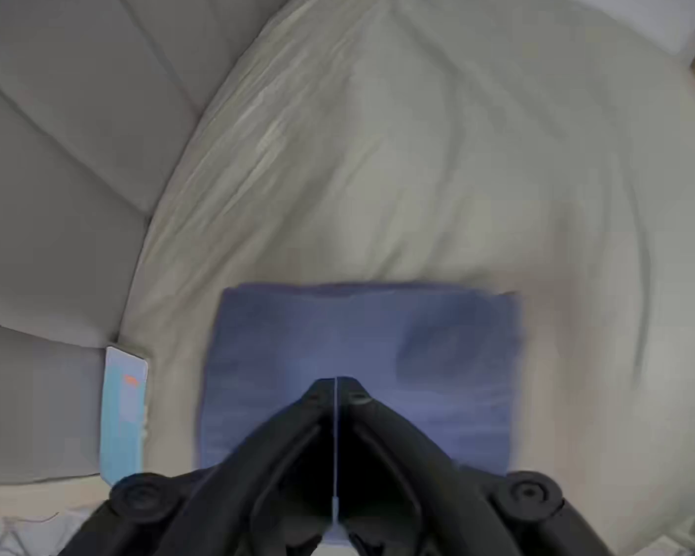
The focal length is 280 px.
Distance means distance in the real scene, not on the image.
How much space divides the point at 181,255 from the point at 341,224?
164mm

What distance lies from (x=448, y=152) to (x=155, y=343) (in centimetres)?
33.8

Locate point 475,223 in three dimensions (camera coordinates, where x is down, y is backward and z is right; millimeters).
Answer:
(-45, -219, 109)

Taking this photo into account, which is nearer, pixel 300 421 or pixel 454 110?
pixel 300 421

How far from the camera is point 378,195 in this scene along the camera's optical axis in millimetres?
237

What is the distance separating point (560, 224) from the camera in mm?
209

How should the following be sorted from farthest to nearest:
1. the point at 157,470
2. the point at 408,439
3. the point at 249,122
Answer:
the point at 249,122, the point at 157,470, the point at 408,439

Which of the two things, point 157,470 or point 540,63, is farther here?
point 540,63

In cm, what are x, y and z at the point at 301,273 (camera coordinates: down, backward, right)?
(-0.4, -22.6, -3.7)

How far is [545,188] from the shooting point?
0.220 metres

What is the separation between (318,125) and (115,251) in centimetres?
26.9

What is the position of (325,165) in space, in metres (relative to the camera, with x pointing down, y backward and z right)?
(-0.108, -0.254, -0.021)

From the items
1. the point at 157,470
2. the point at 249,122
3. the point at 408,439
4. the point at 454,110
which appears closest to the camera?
the point at 408,439

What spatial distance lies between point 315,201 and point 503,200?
170mm

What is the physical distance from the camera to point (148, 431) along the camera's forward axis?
0.643 feet

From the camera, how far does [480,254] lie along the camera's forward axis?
0.695 feet

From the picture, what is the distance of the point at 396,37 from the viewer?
0.314m

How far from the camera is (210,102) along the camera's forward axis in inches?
13.31

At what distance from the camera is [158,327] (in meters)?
0.230

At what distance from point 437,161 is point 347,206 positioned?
9.7 cm

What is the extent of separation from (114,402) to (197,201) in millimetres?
233

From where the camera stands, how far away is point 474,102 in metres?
0.258

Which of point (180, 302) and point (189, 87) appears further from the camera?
point (189, 87)
